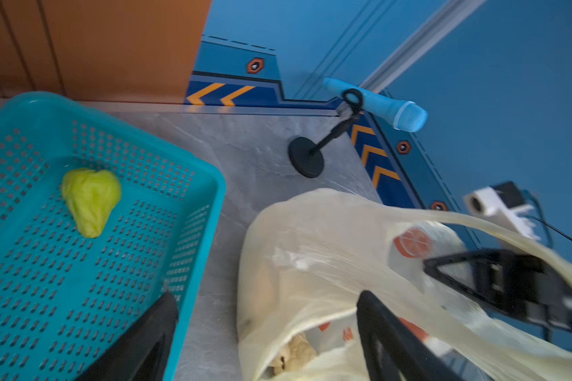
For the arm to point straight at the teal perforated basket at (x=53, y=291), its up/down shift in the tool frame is 6.3 in down.
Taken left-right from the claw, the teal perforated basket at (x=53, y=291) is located 10.7 in left.
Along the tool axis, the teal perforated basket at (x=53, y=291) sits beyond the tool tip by 5.1 in.
